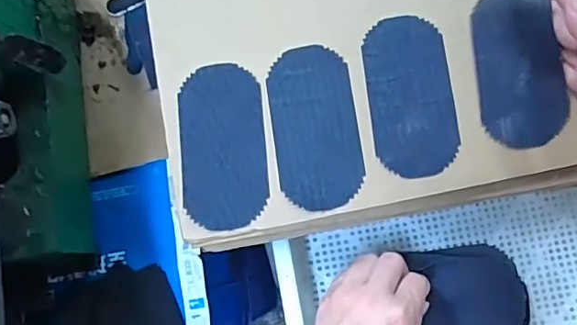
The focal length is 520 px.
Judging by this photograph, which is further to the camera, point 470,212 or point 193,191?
point 470,212

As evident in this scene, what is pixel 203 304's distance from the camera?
0.52 metres

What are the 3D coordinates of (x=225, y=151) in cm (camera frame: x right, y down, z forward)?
(-4.9, -0.8, 41.5)

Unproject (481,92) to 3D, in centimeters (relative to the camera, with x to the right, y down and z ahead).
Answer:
(15.4, -5.6, 40.1)

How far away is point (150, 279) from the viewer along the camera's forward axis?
1.728 ft

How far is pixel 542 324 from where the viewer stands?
432 millimetres

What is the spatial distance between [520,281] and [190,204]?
0.29 metres

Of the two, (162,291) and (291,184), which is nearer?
(291,184)

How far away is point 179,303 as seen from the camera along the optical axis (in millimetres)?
522

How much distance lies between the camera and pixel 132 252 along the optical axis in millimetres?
541

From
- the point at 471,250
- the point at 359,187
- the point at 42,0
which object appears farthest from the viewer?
the point at 42,0

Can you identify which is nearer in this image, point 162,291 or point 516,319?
point 516,319

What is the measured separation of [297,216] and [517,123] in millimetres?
187

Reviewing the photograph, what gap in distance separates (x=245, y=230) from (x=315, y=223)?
5.4cm

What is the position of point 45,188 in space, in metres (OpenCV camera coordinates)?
(-0.215, 0.023, 0.479)

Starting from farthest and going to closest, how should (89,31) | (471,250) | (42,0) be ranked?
(89,31) > (42,0) > (471,250)

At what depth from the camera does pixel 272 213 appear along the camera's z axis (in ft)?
1.32

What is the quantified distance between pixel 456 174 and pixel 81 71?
16.06 inches

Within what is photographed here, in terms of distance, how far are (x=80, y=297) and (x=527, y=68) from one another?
458 mm

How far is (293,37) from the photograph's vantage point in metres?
0.43

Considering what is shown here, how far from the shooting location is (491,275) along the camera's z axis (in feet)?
1.40

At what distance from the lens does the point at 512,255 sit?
17.54 inches

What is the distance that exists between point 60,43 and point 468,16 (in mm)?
390
